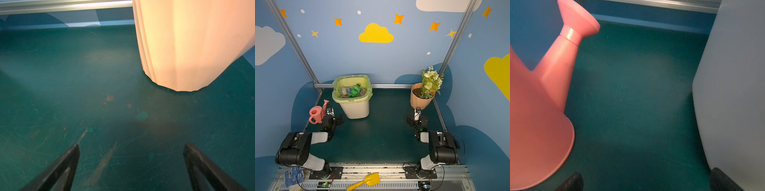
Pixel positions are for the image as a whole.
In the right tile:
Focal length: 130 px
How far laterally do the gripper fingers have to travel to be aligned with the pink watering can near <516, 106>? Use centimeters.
Roughly 8.6 centimeters left.
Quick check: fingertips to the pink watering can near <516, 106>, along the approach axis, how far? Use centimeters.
About 1.6 centimeters.
